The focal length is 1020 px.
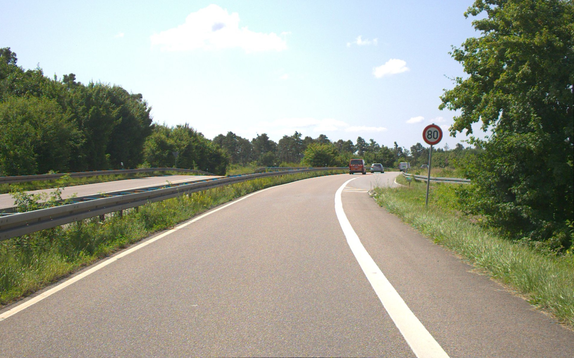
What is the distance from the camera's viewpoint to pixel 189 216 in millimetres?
25469

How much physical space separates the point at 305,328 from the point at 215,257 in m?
6.63

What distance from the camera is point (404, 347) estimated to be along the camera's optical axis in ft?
27.6

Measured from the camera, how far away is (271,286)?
40.6 feet

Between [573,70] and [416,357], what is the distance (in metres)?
13.4

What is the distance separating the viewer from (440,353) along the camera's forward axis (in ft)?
26.7

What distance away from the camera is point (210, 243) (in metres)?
18.5

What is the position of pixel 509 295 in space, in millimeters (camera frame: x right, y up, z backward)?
(2589, -1380, -11805)

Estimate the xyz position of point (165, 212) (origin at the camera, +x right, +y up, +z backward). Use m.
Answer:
(-2.67, -0.83, -22.81)

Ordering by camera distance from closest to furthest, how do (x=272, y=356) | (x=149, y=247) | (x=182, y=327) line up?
(x=272, y=356) < (x=182, y=327) < (x=149, y=247)

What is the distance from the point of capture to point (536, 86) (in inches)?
822

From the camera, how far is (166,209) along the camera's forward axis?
22.8 m

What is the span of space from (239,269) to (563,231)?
27.6ft

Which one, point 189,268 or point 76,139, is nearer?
point 189,268

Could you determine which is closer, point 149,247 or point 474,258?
point 474,258

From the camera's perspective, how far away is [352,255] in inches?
653

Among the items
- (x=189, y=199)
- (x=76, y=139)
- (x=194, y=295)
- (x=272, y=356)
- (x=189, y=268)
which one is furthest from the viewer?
(x=76, y=139)

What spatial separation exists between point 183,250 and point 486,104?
334 inches

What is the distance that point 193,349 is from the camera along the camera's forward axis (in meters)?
8.21

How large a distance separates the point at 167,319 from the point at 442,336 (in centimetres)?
263

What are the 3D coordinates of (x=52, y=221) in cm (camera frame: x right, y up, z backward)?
(-333, -66, -1468)

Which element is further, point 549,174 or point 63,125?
point 63,125

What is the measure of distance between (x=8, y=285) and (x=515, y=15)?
13.3m
